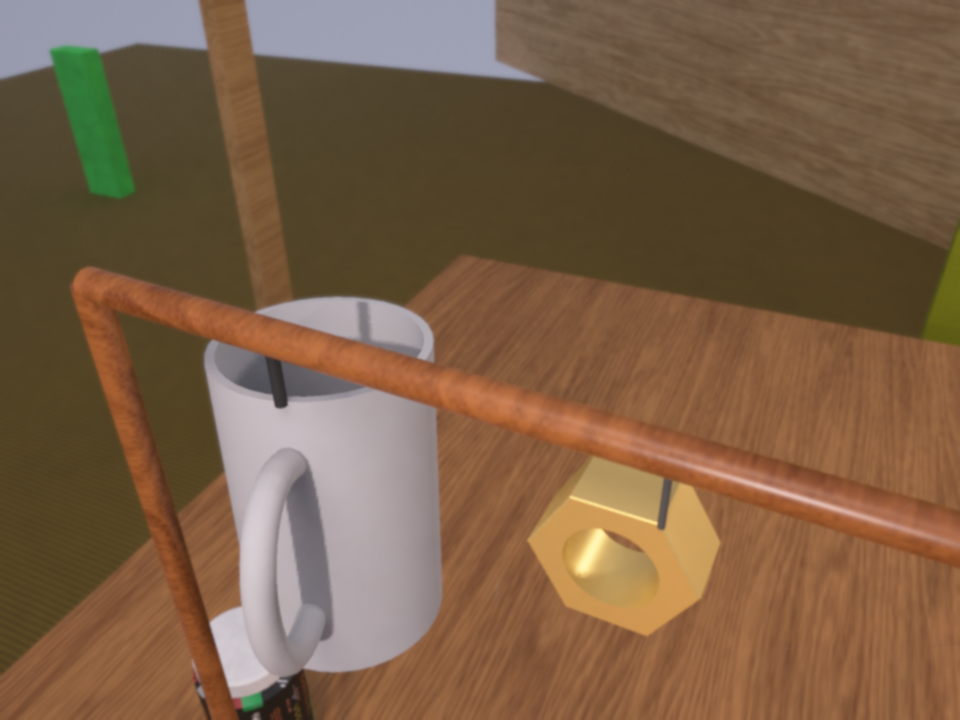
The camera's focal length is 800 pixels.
- How far from the nut at pixel (617, 569) is the mug at pixel (337, 497) (meters)? Format: JSON
- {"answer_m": 0.087}
- How far from the surface at (640, 263) is the surface at (462, 396) (meters)? Format: JSON
- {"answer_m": 2.516}
- How far from the surface at (185, 258) is the surface at (314, 537) (meters)? Format: JSON
- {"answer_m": 2.663}
